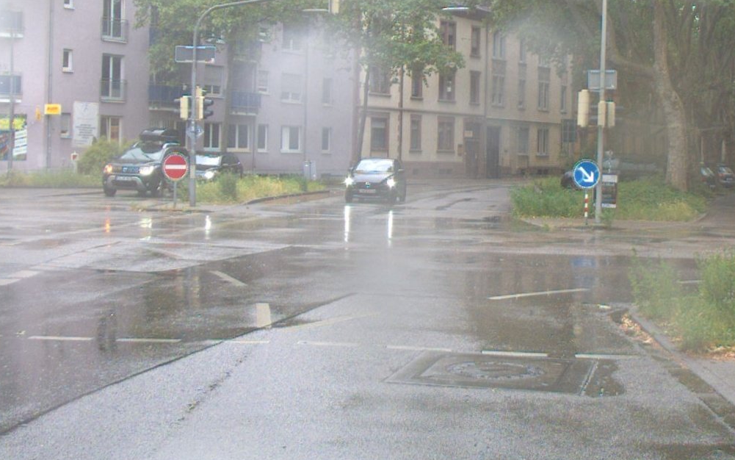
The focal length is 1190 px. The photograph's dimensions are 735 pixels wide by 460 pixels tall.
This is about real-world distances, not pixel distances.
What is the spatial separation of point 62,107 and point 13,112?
2218 millimetres

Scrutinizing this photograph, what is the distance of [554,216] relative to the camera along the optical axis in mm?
31934

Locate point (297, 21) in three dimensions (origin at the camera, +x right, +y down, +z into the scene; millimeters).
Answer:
(-3267, -9325, 55576)

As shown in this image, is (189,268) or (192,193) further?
(192,193)

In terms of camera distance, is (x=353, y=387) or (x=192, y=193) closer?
(x=353, y=387)

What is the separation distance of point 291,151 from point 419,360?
197 ft

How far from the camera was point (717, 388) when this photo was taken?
25.3 feet

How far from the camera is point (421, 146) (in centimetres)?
7939

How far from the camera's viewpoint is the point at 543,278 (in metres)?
27.5

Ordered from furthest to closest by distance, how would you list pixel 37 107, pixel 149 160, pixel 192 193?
pixel 37 107 > pixel 192 193 > pixel 149 160

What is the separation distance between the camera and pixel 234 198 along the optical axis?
35.3m

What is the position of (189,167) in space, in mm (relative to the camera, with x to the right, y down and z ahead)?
(-4456, -1496, 30193)

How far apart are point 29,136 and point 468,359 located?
157ft

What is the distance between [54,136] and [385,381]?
48.5 metres

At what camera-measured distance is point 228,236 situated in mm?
30254

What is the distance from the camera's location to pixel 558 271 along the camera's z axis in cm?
2750

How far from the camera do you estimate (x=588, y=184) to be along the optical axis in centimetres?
2738

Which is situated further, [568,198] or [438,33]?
[438,33]

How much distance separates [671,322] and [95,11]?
48.6m

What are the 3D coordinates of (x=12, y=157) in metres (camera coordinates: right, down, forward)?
(-15.72, -3.08, 53.78)

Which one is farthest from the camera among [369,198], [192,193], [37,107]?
[37,107]

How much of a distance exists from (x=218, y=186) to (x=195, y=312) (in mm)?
7095

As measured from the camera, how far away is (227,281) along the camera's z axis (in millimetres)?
30367
